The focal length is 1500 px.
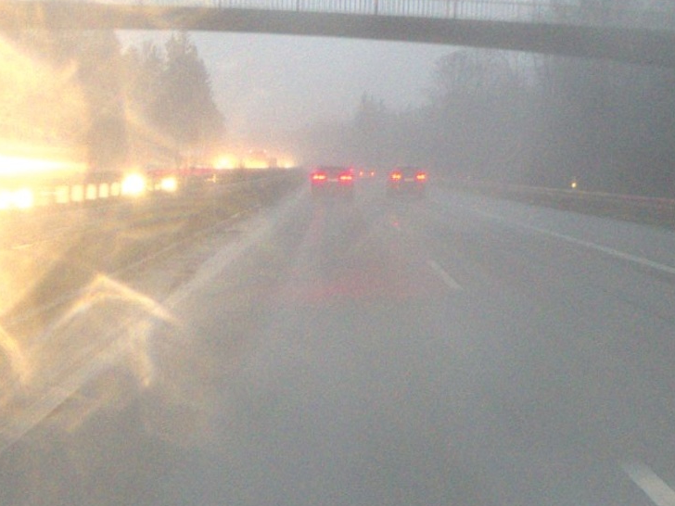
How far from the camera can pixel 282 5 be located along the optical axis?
1655 inches

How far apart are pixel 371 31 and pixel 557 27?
532cm

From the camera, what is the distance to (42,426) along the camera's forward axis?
29.6 feet

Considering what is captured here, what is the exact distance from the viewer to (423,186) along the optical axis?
2988 inches

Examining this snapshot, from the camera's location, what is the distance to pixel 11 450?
27.5 feet

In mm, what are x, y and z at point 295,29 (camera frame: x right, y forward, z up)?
(-1208, 42833, 6152)

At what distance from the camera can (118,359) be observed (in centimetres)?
1233

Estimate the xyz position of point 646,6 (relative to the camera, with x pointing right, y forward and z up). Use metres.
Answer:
(8.76, 41.89, 6.67)

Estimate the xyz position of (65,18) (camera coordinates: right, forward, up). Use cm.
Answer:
(-777, 4275, 641)

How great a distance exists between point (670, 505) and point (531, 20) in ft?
118

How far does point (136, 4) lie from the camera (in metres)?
42.0

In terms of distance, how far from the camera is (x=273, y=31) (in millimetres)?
42764

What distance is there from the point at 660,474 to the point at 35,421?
151 inches

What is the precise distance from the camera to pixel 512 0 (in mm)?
42246

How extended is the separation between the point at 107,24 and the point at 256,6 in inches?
173

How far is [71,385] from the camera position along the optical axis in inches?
416
